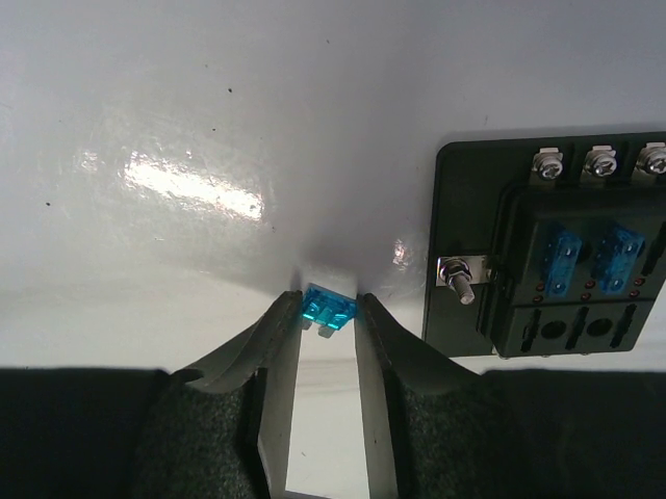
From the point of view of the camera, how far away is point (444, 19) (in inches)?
3.96

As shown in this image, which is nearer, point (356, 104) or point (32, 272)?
point (356, 104)

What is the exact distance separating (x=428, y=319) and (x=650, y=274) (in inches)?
2.74

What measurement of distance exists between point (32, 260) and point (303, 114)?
0.350ft

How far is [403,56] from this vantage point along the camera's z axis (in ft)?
0.345

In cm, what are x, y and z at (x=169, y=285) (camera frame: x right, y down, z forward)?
(-5.9, 1.2, 14.5)

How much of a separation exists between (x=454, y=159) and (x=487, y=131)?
0.012 metres

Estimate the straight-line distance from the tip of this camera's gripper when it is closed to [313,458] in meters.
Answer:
0.104

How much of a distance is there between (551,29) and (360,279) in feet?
0.297

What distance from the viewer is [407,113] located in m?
0.113

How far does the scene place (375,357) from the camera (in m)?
0.087

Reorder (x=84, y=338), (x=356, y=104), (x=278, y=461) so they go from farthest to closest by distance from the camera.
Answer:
(x=84, y=338) → (x=356, y=104) → (x=278, y=461)

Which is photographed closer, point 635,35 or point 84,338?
point 635,35

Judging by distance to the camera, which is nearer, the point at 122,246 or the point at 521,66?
the point at 521,66

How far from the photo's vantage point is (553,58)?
0.106 metres

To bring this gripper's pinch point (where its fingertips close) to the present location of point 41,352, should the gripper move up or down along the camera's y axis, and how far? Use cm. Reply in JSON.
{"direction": "down", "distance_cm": 2.3}

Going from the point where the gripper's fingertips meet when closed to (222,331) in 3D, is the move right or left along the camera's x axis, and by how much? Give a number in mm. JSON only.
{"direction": "left", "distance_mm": 38}

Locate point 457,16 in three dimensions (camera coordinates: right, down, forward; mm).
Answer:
(30, -59, 100)

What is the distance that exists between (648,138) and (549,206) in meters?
0.036

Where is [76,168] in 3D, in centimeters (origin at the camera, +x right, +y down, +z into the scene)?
(-7.8, -2.5, 12.1)

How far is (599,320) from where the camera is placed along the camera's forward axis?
0.440 feet

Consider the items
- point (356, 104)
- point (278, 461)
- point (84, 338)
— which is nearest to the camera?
point (278, 461)

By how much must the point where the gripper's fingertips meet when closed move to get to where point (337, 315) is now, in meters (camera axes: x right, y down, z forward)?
(0.006, 0.005, 0.000)

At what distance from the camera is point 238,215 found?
0.130 m

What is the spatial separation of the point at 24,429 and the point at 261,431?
1.49 inches

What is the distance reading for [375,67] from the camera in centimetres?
10.7

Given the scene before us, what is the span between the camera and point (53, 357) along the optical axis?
0.164 metres
